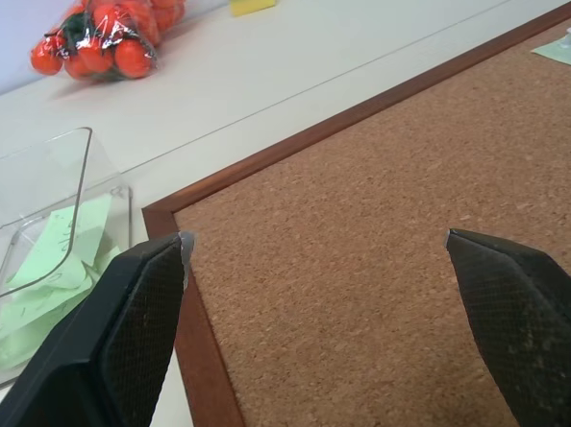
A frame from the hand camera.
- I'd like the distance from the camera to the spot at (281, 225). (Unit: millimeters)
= 203
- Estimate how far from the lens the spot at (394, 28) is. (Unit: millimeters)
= 383
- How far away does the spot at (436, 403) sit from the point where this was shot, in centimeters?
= 12.4
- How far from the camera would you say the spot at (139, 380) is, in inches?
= 2.7
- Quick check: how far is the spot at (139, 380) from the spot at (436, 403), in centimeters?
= 9.9
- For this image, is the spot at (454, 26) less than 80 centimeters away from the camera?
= Yes.
